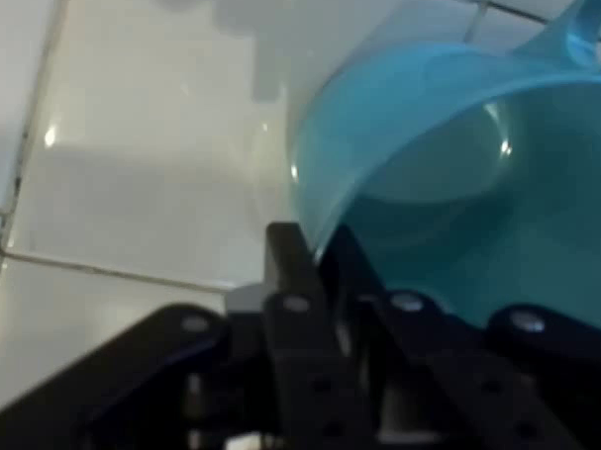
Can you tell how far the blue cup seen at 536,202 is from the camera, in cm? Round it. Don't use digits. Twenty-three centimetres.
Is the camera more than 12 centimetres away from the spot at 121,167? Yes.
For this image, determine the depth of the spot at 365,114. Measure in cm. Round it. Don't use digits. Eighteen centimetres.
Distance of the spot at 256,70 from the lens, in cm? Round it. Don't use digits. Twenty-one centimetres.
